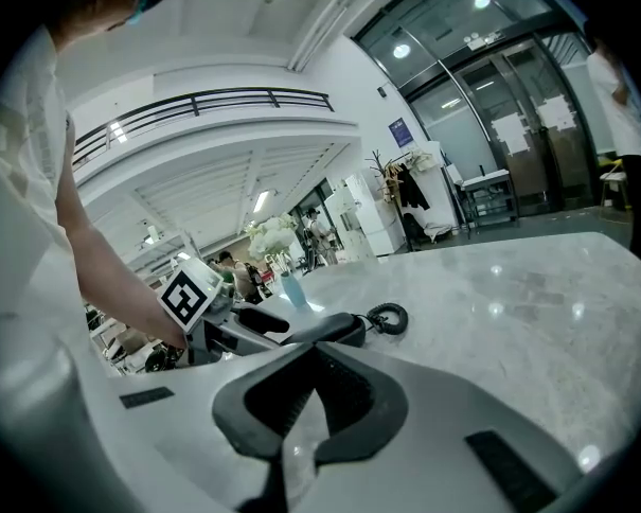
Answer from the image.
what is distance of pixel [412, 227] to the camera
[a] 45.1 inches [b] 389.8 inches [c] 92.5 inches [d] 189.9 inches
[c]
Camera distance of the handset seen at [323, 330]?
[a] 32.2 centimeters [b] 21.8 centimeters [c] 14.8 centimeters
[b]
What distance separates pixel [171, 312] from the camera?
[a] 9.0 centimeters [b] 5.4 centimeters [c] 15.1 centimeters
[c]
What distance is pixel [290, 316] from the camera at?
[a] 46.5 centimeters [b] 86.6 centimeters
[a]
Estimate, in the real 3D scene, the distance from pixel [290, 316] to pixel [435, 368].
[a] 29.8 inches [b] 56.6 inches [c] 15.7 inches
[c]
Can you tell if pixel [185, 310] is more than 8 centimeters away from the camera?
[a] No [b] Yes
[b]
